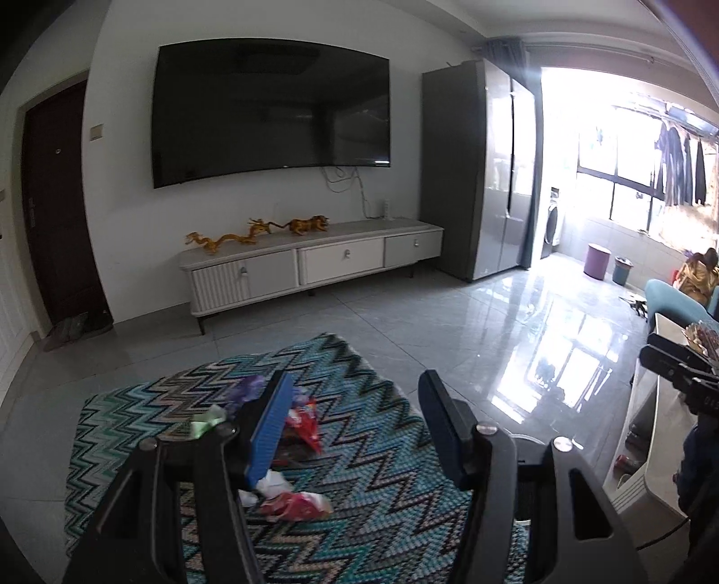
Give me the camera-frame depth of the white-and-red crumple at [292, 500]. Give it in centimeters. 23.4 cm
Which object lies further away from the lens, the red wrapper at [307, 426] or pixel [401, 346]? pixel [401, 346]
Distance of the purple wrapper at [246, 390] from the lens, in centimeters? 32.8 cm
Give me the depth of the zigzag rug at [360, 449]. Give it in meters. 0.329 m
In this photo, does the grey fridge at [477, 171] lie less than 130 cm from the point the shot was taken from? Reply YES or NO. NO
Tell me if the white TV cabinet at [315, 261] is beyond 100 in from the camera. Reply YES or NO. NO
